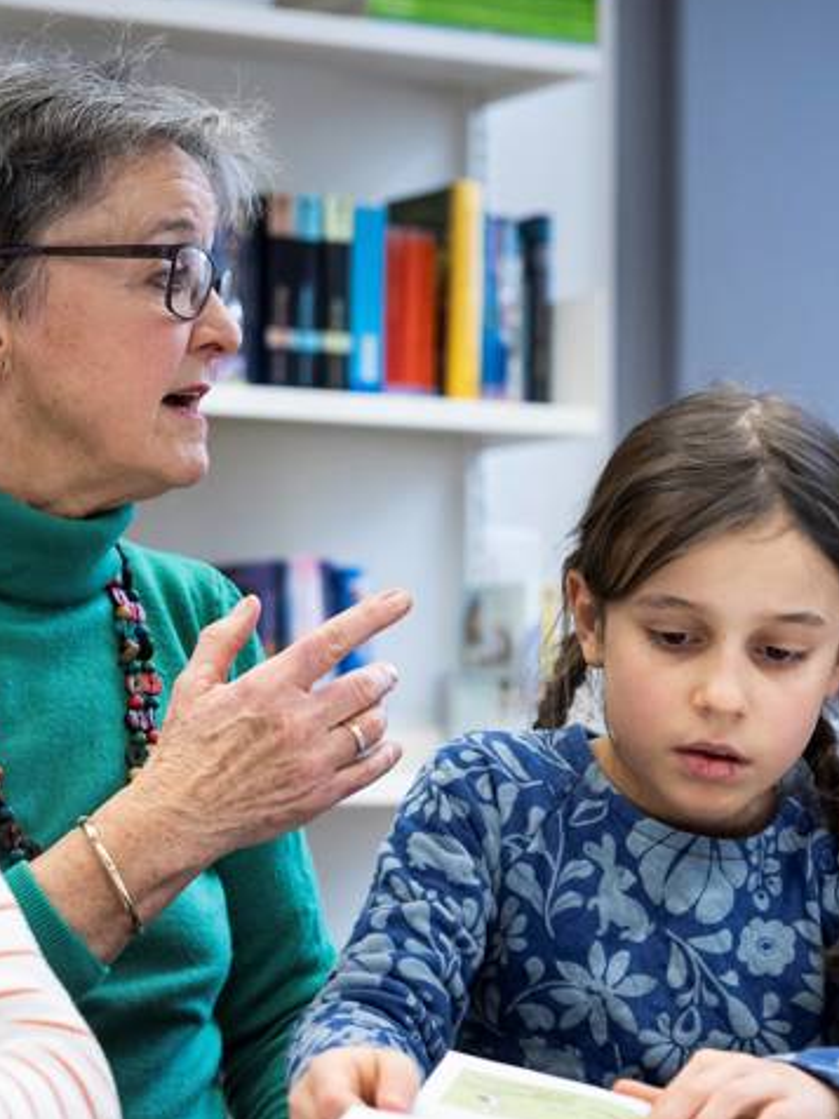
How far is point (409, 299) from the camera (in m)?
3.453
